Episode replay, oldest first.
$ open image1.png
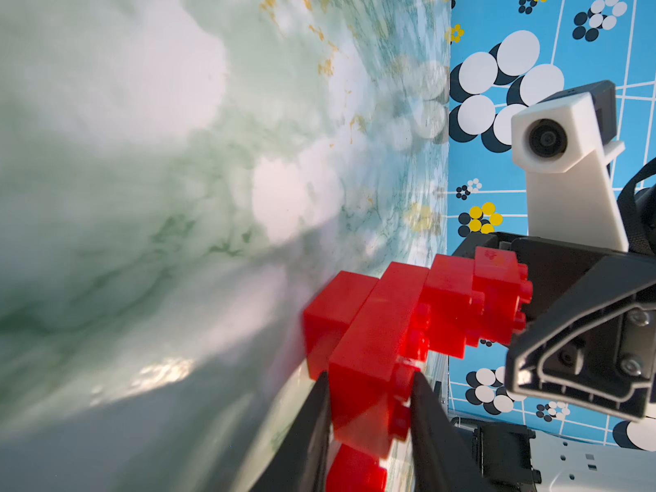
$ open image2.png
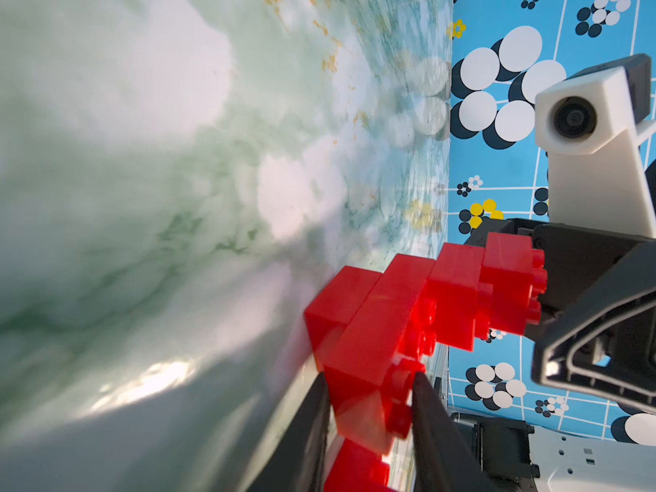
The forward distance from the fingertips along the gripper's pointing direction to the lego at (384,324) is 0.9 centimeters.
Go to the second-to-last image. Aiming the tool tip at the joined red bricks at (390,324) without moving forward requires 0.9 centimeters to the right and 1.7 centimeters up.
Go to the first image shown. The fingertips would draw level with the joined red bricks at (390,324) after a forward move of 1.1 centimeters.
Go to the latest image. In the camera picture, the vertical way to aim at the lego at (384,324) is up.
